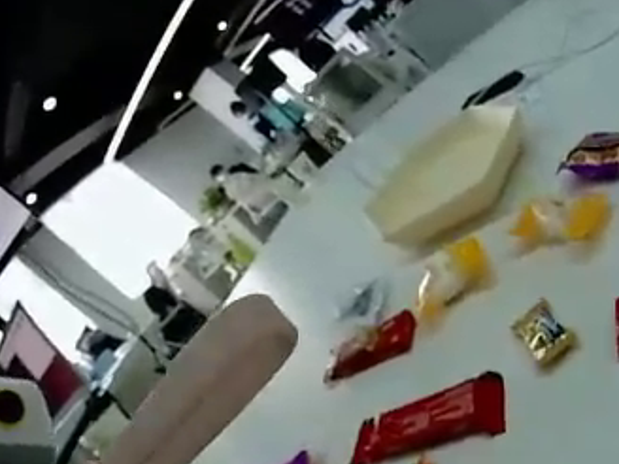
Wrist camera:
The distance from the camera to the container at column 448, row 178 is 43.0 cm.
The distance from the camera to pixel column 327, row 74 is 205.5 cm.
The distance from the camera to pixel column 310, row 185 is 116.0 cm.
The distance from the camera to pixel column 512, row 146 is 33.1 cm.
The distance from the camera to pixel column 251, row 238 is 413.2 cm.
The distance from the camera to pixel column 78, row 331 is 413.3 cm.
